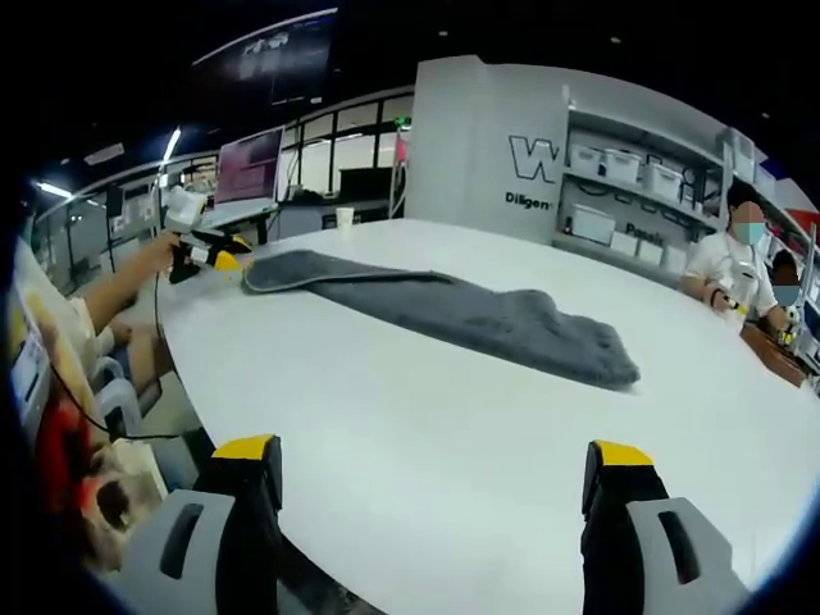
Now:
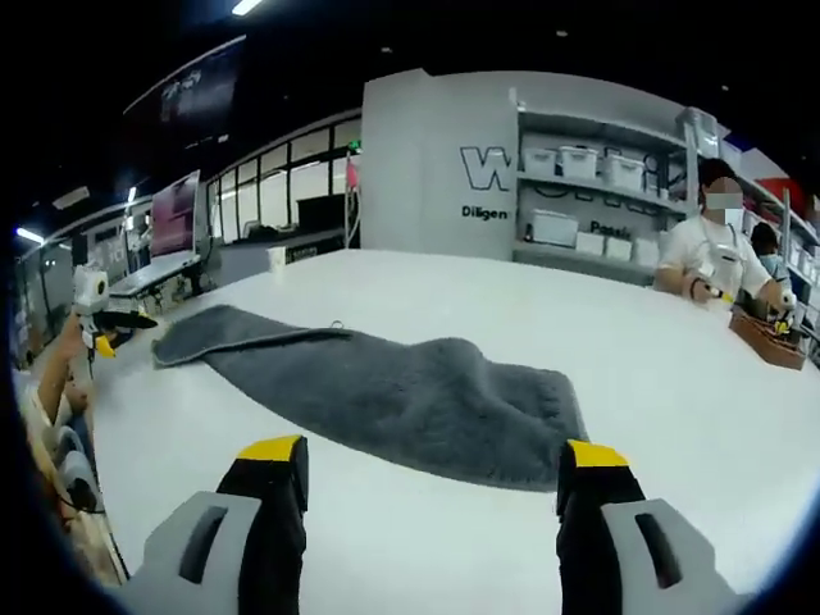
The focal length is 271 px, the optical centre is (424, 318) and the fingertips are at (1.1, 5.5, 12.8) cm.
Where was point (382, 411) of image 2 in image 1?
[494, 330]
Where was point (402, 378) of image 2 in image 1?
[502, 312]
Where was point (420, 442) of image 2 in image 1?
[527, 350]
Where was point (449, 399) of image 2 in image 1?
[539, 327]
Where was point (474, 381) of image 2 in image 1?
[556, 319]
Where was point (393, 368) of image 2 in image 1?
[493, 304]
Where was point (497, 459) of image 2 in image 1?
[579, 365]
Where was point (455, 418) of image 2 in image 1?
[546, 339]
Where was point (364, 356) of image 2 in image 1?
[467, 294]
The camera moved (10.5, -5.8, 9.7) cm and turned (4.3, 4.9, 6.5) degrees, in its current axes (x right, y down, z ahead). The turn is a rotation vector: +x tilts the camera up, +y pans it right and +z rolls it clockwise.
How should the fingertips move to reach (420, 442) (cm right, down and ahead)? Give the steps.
Match in image 1: (527, 350)
Lens distortion: too large to triangulate
Depth ≈ 21.6 cm
Right of the camera ≈ -0.3 cm
Down from the camera ≈ 10.7 cm
Offset = (right, down, depth) − fingertips = (-0.3, 10.7, 21.6) − (1.1, 5.5, 12.8) = (-1.4, 5.2, 8.8) cm
Between the fingers? no
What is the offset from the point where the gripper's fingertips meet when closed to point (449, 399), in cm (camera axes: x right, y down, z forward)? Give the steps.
Match in image 1: (539, 327)
Lens distortion: too large to triangulate
Depth ≈ 26.3 cm
Right of the camera ≈ 2.5 cm
Down from the camera ≈ 8.1 cm
Offset = (right, down, depth) − fingertips = (2.5, 8.1, 26.3) − (1.1, 5.5, 12.8) = (1.4, 2.6, 13.5) cm
Between the fingers? no
